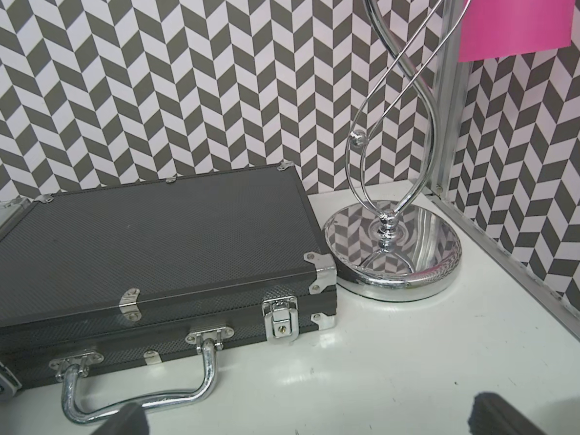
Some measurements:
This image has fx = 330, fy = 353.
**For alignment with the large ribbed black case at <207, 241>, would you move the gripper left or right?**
Left.

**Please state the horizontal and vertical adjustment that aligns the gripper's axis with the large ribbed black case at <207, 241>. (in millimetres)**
Left: 63mm, down: 71mm.

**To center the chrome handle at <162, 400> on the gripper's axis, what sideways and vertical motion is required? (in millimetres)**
Left: 83mm, down: 135mm.

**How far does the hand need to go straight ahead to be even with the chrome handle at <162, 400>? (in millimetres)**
101mm.

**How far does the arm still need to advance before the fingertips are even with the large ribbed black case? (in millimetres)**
213mm.

